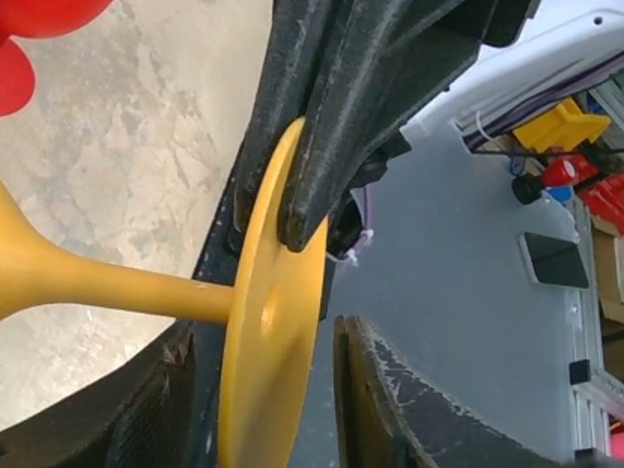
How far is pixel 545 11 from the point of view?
0.44 meters

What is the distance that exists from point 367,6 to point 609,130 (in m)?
1.07

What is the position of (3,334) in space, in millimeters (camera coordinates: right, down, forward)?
(-188, 61, 392)

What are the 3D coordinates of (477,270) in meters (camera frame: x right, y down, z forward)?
(0.193, 0.042, 0.757)

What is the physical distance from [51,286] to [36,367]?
316 millimetres

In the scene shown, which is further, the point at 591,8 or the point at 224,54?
the point at 224,54

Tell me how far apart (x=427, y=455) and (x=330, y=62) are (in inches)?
2.61

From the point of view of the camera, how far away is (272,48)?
10.9cm

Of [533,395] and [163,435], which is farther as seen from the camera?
[533,395]

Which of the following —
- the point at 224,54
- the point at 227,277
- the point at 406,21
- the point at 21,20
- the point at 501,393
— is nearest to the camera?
the point at 406,21

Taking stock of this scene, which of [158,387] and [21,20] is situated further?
[21,20]

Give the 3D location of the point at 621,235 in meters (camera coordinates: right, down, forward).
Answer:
(1.400, 0.006, 2.912)

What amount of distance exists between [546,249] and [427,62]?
78.1 centimetres

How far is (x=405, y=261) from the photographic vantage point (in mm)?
668

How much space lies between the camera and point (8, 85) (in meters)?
0.45

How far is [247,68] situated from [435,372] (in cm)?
35.0

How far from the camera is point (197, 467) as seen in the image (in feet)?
1.43

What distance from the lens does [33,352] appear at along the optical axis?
0.40 meters

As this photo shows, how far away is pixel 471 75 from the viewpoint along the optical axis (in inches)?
17.92

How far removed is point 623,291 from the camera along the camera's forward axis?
110.12 inches

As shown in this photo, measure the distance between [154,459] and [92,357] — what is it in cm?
34.8

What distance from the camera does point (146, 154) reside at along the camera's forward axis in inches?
20.22

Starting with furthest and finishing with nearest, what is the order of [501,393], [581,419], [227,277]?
[581,419], [501,393], [227,277]
